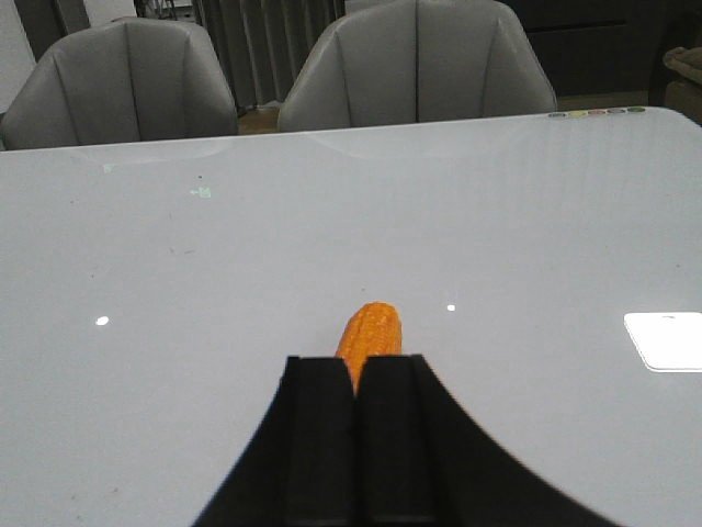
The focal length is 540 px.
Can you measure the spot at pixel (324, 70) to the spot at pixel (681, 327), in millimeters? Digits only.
758
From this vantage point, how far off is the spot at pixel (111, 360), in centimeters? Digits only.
40.7
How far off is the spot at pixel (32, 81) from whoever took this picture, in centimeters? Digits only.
112.1
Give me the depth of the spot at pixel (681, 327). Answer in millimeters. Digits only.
378
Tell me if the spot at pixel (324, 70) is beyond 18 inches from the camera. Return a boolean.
True
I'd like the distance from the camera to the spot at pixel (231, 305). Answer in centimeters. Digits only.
45.7
